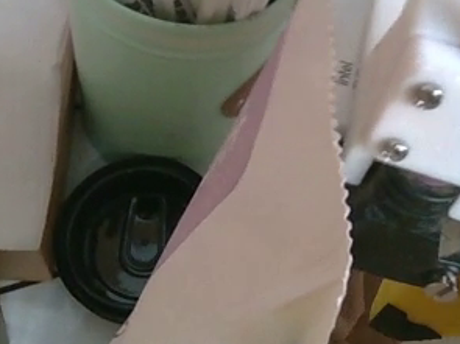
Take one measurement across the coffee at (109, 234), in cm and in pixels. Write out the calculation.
True size ≈ 8.5 cm
Edges: (76, 298), (150, 156)
Apparent size = √((150 − 76)² + (298 − 156)²) = 160 px
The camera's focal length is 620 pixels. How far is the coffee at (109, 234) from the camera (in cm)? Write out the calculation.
Distance = focal length × true size ÷ apparent size = 620 × 8.5 ÷ 160 = 32.9 cm
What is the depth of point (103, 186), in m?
0.34
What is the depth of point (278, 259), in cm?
9.3
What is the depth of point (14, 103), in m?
0.33
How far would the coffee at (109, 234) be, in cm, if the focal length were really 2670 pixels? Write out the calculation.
Distance = focal length × true size ÷ apparent size = 2670 × 8.5 ÷ 160 = 141.8 cm
